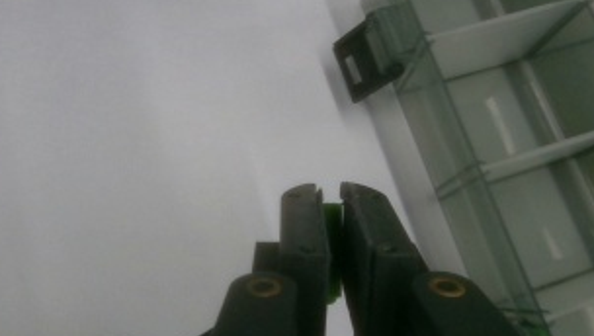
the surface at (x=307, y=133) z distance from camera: 0.180 metres.
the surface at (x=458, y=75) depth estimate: 0.186 metres.
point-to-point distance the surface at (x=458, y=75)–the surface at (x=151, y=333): 0.164 metres.
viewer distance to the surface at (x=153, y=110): 0.181 metres.
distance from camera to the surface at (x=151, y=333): 0.156 metres.
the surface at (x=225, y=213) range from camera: 0.170 metres.
